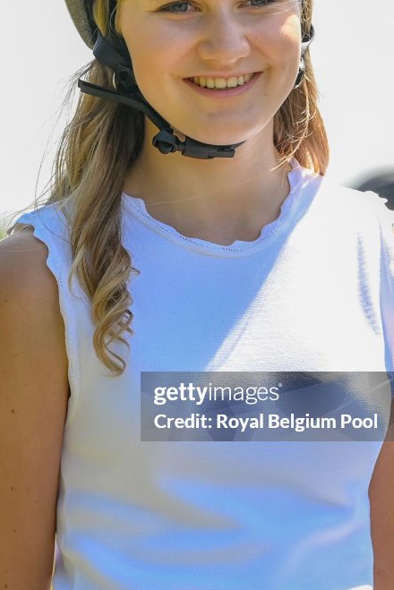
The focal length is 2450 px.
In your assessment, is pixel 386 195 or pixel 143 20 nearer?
pixel 143 20

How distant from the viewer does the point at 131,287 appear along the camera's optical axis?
201 inches

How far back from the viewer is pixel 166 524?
15.7 feet

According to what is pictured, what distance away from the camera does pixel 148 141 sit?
5.77 m

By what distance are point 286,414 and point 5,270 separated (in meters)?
0.65

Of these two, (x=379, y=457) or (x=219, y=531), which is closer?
(x=219, y=531)

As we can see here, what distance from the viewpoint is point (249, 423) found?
4978 mm

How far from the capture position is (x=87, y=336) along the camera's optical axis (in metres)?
4.90

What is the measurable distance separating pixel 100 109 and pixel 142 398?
50.0 inches

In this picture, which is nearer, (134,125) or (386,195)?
(134,125)

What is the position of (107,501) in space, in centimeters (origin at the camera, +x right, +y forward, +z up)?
(-18, 487, -41)

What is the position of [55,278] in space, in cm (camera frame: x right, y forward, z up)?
(-29, 500, 3)

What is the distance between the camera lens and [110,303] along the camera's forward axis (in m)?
4.96

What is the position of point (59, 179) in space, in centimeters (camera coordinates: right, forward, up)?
(-33, 582, 27)

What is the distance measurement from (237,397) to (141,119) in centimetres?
108

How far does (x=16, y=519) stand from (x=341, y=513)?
2.25 feet

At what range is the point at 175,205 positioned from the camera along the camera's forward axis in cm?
553

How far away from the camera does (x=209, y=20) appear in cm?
514

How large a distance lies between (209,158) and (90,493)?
1020mm

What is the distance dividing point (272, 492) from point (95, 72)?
1.46m

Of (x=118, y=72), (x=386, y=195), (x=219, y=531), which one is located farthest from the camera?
(x=386, y=195)

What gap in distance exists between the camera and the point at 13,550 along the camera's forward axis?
17.0 feet

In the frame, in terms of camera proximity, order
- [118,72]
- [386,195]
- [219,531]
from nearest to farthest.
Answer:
[219,531] < [118,72] < [386,195]
